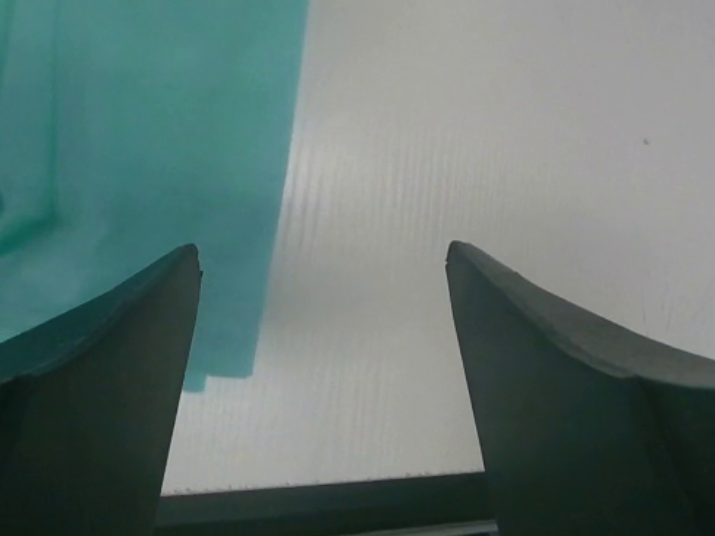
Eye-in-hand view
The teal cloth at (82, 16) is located 14.0 cm from the end effector's fingertips.
